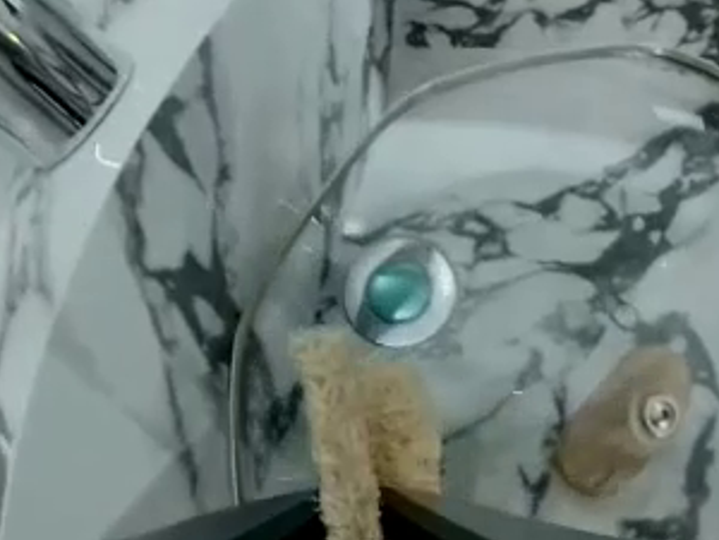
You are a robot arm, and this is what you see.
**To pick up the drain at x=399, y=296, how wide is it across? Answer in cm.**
5.8cm

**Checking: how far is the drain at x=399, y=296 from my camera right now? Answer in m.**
0.185m

